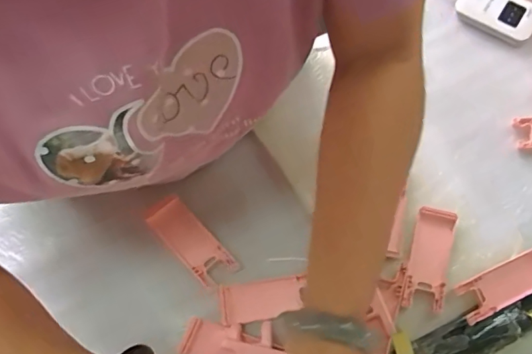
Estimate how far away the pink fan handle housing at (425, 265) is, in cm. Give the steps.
Edges: (424, 206), (407, 307)
Real size ≈ 10.0 cm
Size in the image = √((424 − 407)² + (307 − 206)²) = 102 px
Focal length ≈ 460 px
Distance from the camera = focal length × real size / size in the image = 460 × 10.0 / 102 = 45.1 cm
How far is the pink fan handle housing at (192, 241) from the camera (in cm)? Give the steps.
Edges: (147, 211), (217, 286)
Real size ≈ 10.2 cm
Size in the image = √((217 − 147)² + (286 − 211)²) = 103 px
Distance from the camera = focal length × real size / size in the image = 460 × 10.2 / 103 = 45.6 cm
